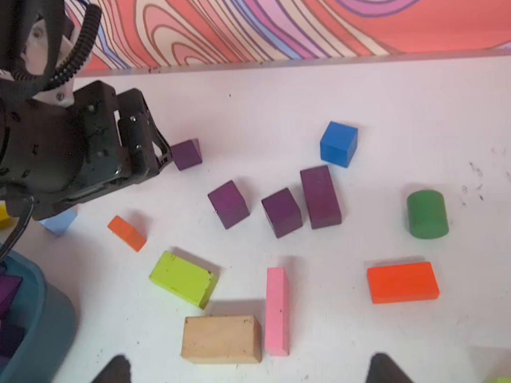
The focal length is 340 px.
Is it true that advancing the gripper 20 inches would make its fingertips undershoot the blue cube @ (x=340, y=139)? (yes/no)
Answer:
no
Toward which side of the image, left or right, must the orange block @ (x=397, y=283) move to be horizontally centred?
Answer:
left
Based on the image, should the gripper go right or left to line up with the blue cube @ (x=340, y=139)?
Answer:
right
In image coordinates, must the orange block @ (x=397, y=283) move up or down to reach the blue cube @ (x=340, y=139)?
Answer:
up
